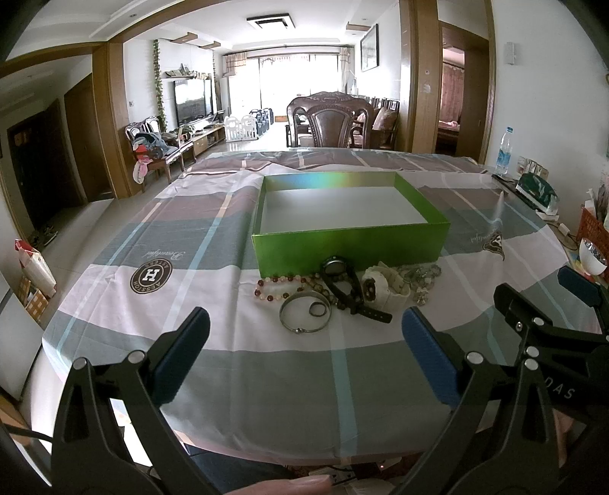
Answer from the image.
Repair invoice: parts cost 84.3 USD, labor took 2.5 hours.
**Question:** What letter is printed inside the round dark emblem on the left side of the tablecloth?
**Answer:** The letter H

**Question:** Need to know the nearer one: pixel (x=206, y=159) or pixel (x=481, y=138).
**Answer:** pixel (x=206, y=159)

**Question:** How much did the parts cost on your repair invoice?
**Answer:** The parts cost 84.3 USD.

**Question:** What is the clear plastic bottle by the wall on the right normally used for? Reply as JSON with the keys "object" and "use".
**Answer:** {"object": "plastic bottle", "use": "holding drinking water"}

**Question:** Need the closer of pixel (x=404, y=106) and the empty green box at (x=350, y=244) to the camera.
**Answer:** the empty green box at (x=350, y=244)

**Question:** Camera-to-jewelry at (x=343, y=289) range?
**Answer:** 29.2 centimetres

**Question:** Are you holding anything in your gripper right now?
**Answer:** No, my gripper is open and isn't holding anything.

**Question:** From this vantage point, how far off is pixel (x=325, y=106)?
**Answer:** 103.6 centimetres

